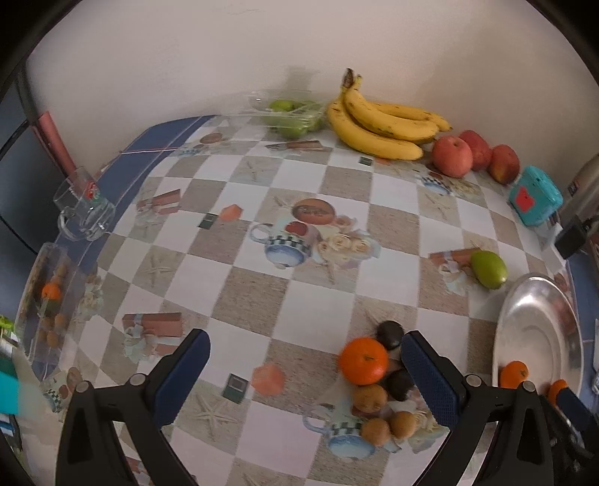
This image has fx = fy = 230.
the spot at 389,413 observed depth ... 16 cm.
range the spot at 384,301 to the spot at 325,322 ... 6 cm.
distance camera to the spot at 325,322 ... 21 cm.
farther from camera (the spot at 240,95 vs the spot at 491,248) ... The spot at 240,95.
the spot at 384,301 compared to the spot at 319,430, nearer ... The spot at 319,430.
